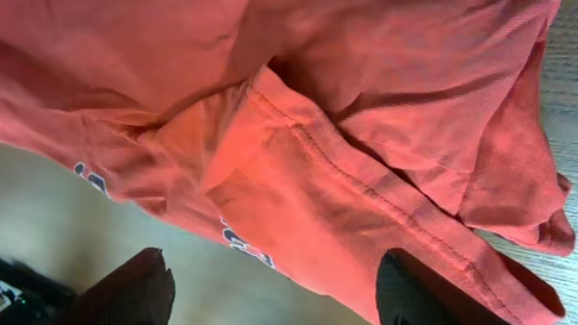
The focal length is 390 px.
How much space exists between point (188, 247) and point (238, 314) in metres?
0.085

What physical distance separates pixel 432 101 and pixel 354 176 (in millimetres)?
45

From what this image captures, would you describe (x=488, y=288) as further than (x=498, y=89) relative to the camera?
Yes

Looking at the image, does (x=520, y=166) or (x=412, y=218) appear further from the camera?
(x=412, y=218)

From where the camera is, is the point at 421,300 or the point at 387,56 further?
the point at 387,56

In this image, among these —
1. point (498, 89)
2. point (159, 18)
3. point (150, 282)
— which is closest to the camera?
point (150, 282)

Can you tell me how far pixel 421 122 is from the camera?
6.11 inches

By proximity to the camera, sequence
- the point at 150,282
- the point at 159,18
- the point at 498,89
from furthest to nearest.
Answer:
1. the point at 159,18
2. the point at 498,89
3. the point at 150,282

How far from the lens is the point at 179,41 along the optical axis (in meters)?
0.222

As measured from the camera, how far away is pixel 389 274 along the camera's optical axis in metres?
0.098

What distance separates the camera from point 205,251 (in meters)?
0.351

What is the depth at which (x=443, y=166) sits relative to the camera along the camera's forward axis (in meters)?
0.160

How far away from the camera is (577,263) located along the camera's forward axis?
206 millimetres

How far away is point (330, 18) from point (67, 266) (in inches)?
20.41

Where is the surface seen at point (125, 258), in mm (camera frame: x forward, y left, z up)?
(429, 185, -110)

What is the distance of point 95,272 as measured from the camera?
0.481 m

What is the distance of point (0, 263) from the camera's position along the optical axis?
2.067ft

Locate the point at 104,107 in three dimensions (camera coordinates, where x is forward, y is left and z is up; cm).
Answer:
(26.4, 12.9, 3.8)

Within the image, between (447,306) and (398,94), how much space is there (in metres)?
0.104

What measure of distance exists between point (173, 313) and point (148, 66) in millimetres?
312

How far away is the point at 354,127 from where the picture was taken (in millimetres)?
168

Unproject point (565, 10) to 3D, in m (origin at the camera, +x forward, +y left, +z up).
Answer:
(0.162, -0.112, 0.062)

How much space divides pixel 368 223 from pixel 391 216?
0.035 feet
